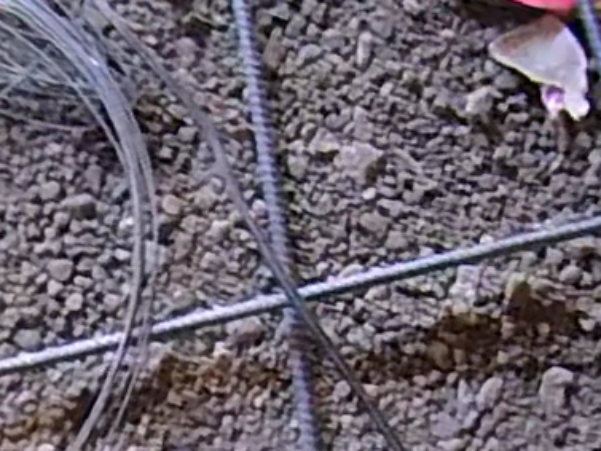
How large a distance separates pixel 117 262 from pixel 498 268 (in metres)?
0.24

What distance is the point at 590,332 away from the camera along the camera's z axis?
556 mm

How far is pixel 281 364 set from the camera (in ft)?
1.85

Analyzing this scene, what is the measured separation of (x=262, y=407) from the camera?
22.05 inches

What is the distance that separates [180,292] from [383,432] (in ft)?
0.51

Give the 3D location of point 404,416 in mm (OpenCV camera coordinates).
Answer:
(65, 120, 560)

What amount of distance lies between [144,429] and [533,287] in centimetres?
26.0

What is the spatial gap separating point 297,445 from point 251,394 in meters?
0.04

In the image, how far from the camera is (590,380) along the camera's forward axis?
55.7 centimetres

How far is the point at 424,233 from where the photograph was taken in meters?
0.58

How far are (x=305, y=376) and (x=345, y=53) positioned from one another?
8.53 inches

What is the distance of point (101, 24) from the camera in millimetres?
606

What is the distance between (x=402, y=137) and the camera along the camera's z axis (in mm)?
591

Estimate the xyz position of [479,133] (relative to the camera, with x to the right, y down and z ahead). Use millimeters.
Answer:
(118, -61, 592)

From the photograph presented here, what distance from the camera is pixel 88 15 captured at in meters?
0.61

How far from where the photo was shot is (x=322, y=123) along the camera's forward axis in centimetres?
59.5

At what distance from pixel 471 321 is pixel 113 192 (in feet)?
0.80

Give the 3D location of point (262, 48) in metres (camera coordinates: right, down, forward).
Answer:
(-0.026, -0.119, 0.609)
